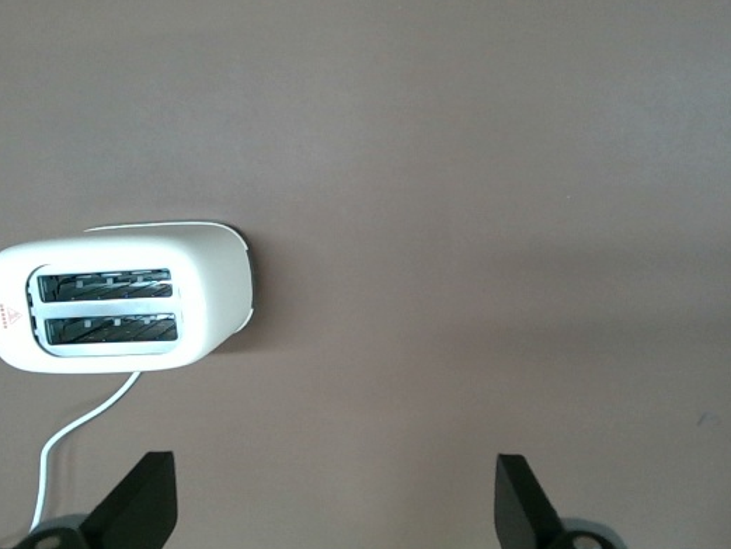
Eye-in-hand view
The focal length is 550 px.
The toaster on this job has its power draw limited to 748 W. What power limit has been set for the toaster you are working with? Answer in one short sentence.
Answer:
The toaster's power limit is 748 W.
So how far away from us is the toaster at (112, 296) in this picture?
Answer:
Roughly 53.2 centimeters from the viewpoint.
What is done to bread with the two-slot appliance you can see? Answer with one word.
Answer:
Toasting
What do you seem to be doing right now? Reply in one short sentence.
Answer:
I seem to be positioning my open gripper above a surface near a white appliance.
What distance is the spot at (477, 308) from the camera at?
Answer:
The depth is 64.5 centimeters.
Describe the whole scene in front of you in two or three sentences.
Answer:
A white two-slot toaster with a white cord sits at the left of a plain grey-brown surface. The slots look empty, and the rest of the surface is mostly bare. Two black gripper fingers show at the bottom edge of the view.
